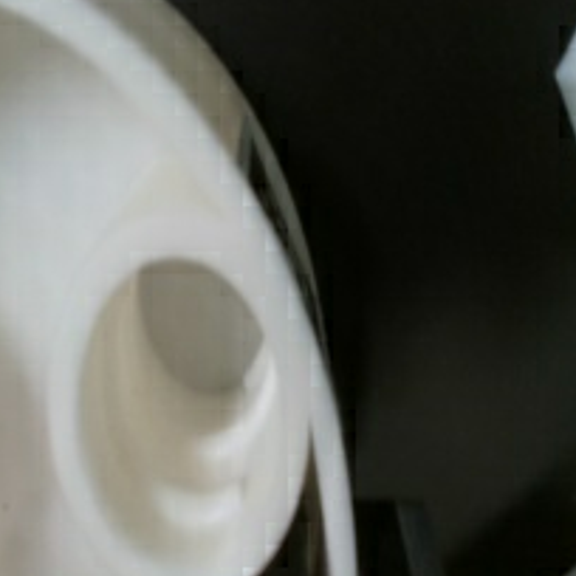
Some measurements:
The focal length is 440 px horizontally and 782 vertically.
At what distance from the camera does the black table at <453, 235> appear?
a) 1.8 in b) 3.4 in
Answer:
b)
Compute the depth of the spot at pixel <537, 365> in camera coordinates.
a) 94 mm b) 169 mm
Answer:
a)
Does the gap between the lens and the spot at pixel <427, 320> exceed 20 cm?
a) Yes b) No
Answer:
b)
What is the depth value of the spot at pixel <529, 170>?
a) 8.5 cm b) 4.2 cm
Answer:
a)
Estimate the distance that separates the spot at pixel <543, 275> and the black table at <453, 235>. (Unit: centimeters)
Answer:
2.0 cm.
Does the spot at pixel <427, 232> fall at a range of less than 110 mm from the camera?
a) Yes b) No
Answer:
a)
